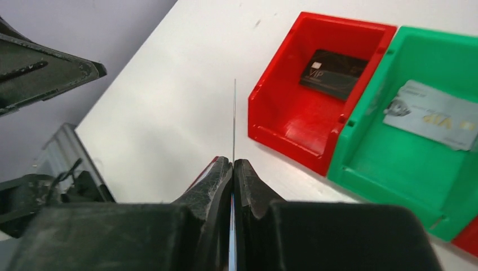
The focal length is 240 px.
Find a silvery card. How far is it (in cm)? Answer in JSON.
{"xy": [434, 113], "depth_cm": 27.9}
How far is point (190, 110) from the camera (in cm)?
45.5
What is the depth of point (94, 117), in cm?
58.7
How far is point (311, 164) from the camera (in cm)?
29.2
